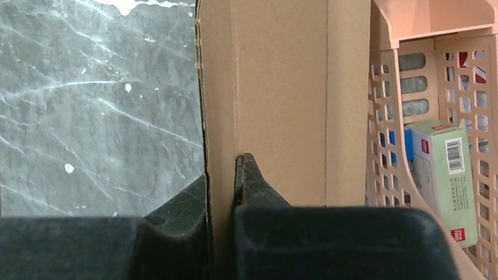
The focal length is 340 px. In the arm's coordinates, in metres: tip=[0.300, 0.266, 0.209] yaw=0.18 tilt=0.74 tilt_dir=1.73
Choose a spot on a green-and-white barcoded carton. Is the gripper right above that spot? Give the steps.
Green-and-white barcoded carton: pixel (443, 175)
Spot straight below the gripper: (243, 136)
Error right in the image: about 0.180 m
Error up in the image: about -0.055 m
Image right, in the arm's axes = (cos(yaw), sin(yaw)) = (cos(0.18), sin(0.18)) = (0.984, 0.179)
Image up, in the arm's axes = (-sin(yaw), cos(yaw)) = (-0.179, 0.984)
Move = error right * image right + error up * image up = 0.180 * (0.984, 0.179) + (-0.055) * (-0.179, 0.984) = (0.187, -0.022) m
New position = tip + move = (0.300, 0.266) + (0.187, -0.022) = (0.487, 0.244) m
Length of the move = sqrt(0.187^2 + (-0.022)^2) = 0.188 m
Lined up (within 0.02 m)? 0.188 >= 0.02, so no
